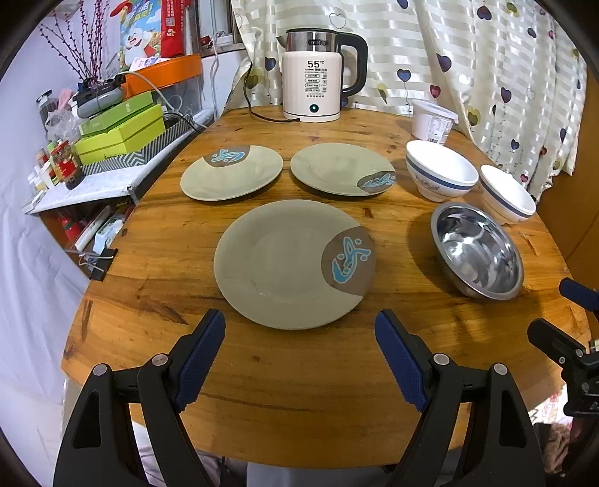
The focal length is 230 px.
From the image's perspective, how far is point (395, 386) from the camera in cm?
14.2

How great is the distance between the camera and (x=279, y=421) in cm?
13.0

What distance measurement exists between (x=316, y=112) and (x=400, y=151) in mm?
212

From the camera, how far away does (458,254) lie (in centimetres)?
21.6

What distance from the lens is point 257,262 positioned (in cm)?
21.6

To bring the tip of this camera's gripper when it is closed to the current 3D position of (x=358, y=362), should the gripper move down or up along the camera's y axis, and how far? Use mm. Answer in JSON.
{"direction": "down", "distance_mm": 50}

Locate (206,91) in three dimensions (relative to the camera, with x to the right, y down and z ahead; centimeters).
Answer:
(-31.4, -54.9, 60.6)

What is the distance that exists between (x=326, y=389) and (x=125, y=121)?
23.37 inches

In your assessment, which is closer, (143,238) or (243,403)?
(243,403)

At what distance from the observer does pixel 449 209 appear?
0.21 meters

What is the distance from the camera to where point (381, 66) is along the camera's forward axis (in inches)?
19.72

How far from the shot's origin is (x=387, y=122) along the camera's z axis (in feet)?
1.68

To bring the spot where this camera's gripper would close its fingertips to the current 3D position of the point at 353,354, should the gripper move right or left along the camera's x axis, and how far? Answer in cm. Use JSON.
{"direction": "right", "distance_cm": 4.3}

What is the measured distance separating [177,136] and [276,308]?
531 millimetres

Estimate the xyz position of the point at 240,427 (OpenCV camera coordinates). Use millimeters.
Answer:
(-41, 126, 125)

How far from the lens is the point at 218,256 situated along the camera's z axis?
0.21 m

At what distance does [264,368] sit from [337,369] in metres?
0.06

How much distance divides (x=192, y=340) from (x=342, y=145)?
0.36m

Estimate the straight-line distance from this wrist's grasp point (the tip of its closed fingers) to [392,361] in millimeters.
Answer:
63

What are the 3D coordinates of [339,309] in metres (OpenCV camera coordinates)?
(0.033, 0.046, 0.176)

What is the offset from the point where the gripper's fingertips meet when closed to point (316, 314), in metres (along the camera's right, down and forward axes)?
(0.015, 0.014, 0.045)

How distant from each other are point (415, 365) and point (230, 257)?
0.597 feet

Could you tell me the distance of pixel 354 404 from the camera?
0.14 meters

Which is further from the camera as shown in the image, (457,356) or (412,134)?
(412,134)

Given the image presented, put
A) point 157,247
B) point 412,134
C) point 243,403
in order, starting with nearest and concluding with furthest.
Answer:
1. point 243,403
2. point 157,247
3. point 412,134

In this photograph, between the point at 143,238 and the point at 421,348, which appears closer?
the point at 421,348

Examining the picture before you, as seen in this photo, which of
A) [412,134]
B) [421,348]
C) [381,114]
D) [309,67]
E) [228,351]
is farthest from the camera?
[381,114]
